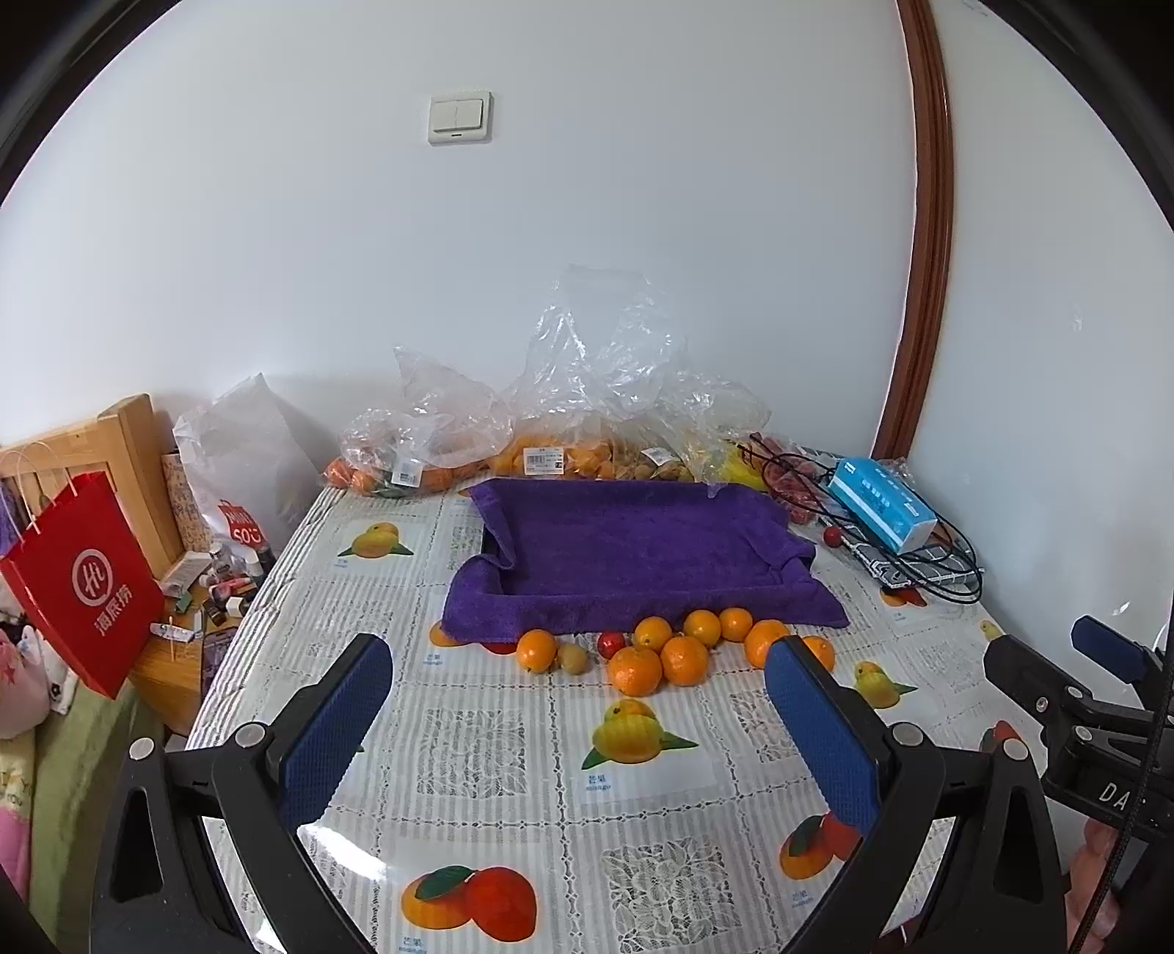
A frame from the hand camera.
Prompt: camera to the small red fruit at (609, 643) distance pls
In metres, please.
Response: About 0.362 m

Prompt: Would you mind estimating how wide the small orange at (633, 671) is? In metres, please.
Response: About 0.042 m

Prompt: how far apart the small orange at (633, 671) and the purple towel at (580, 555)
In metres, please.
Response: About 0.177 m

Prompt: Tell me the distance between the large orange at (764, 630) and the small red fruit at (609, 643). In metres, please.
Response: About 0.135 m

